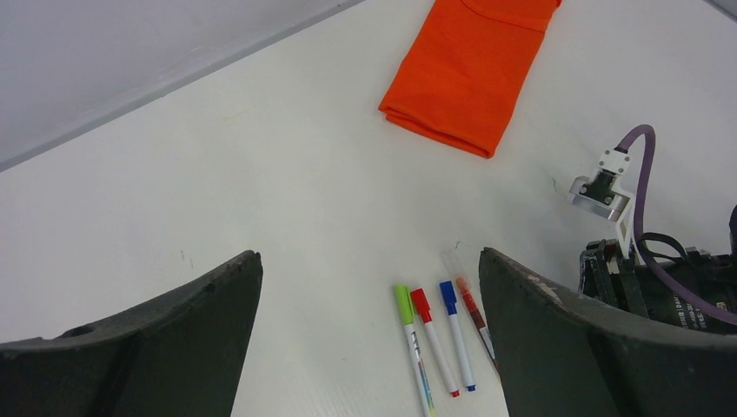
Input: Distance between end-effector fingertips and the red pen near <433, 339> in mm?
Output: 249mm
Input: Distance between end-effector fingertips and the green pen near <409, 339> in mm?
Output: 246mm
Input: Distance between end-effector fingertips and the folded orange shirt near <469, 69> in mm?
Output: 406mm
Input: Distance between end-effector fingertips and the blue pen near <456, 339> in mm?
Output: 254mm
